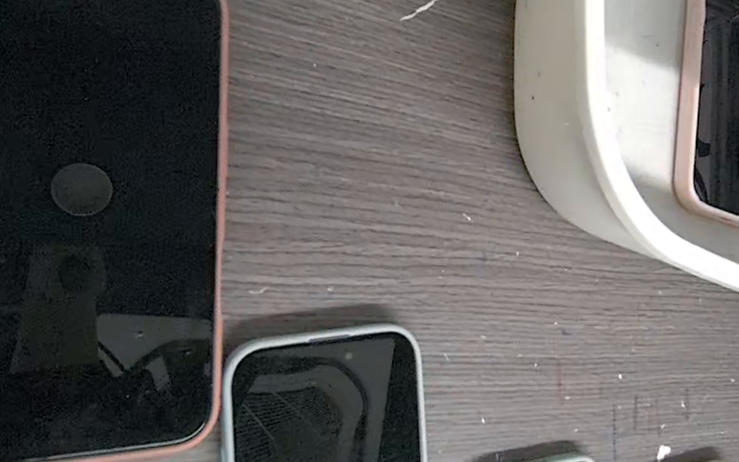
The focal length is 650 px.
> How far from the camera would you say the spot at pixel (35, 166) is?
~213 mm
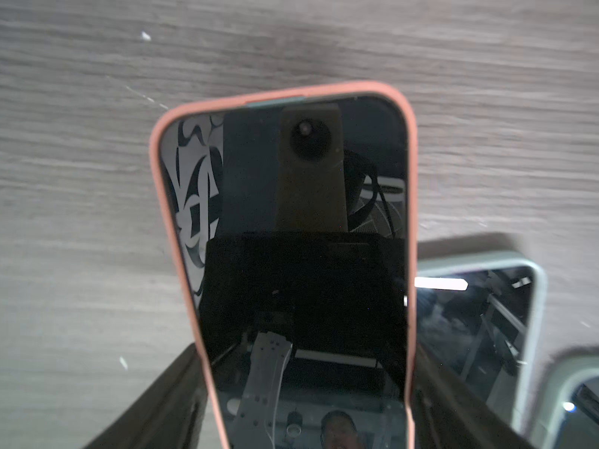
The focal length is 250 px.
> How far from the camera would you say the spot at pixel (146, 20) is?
~91 mm
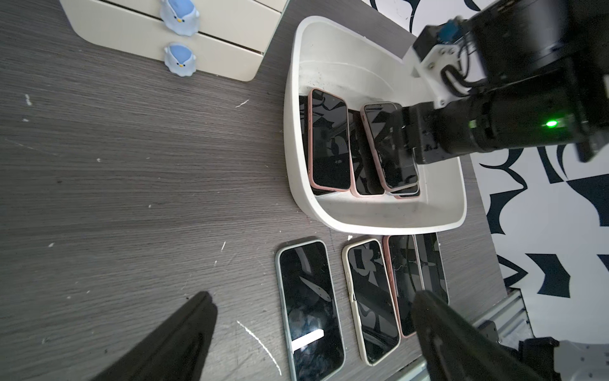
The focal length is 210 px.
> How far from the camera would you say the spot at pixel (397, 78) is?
~415 mm
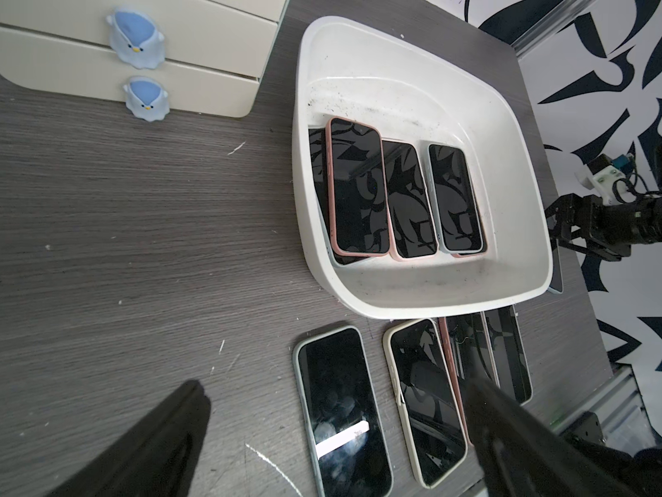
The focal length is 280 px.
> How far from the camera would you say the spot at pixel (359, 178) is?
~312 mm
